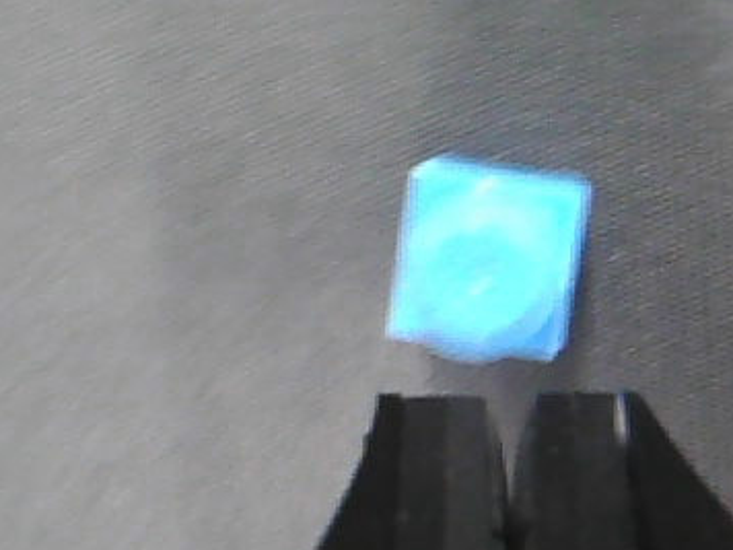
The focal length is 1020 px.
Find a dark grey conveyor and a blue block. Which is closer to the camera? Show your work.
Dark grey conveyor: at (99, 44), depth ≈ 21.5 cm
Blue block: at (491, 260), depth ≈ 17.6 cm
Comparison: 17.6 < 21.5
Closer: blue block
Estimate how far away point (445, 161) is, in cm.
21.2
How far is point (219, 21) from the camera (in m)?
0.213
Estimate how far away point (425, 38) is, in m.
0.211
